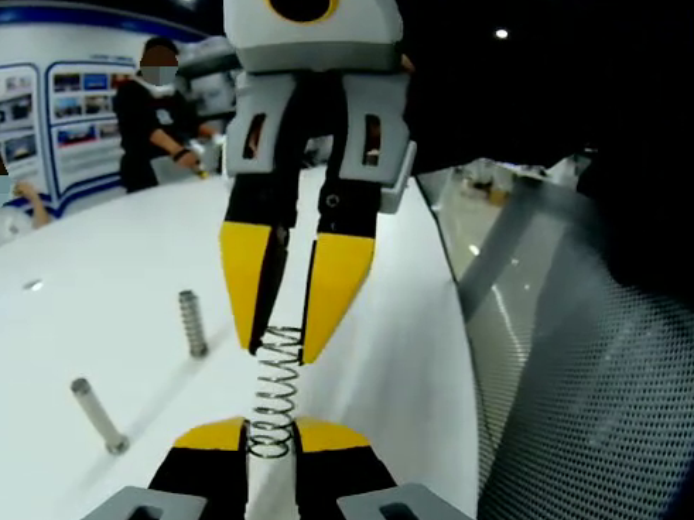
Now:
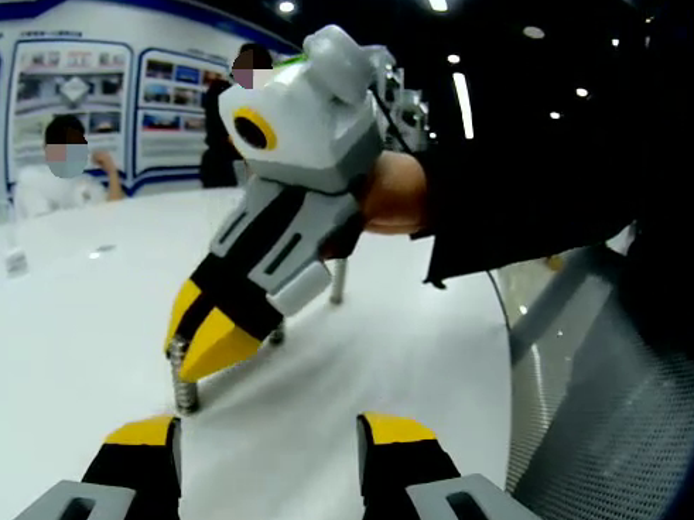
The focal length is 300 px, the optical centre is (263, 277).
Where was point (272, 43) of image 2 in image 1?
[176, 33]
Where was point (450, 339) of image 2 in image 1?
[392, 308]
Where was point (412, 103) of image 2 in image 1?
hidden
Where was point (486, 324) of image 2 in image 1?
[431, 281]
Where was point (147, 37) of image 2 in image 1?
[51, 52]
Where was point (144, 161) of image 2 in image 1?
[66, 179]
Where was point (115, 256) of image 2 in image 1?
[40, 291]
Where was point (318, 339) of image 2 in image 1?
hidden
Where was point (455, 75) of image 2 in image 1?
hidden
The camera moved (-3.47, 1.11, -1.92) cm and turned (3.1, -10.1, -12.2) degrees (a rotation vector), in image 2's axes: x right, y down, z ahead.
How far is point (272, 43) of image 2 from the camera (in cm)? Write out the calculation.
Match in image 1: (176, 33)
Lens distortion: too large to triangulate
Depth by eye ≈ 263.2 cm
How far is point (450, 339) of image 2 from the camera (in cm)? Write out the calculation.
Match in image 1: (392, 308)
Lens distortion: too large to triangulate
Depth by eye ≈ 27.4 cm
